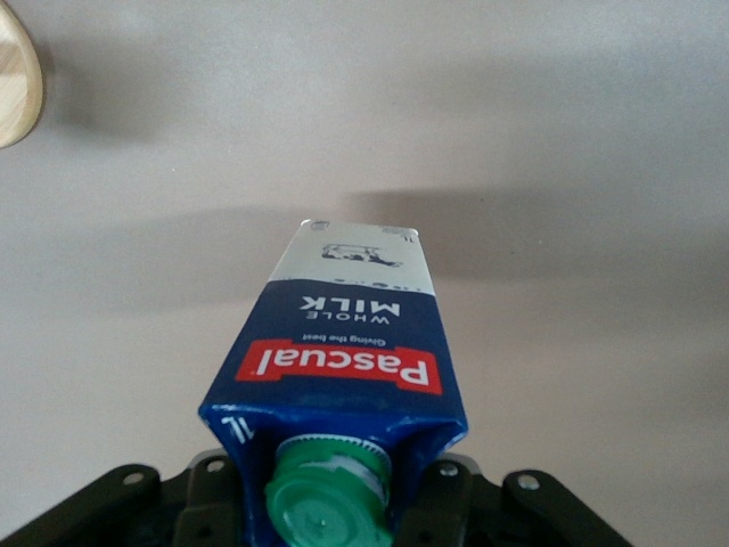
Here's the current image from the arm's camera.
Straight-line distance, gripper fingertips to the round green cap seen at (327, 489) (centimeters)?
about 6.1 cm
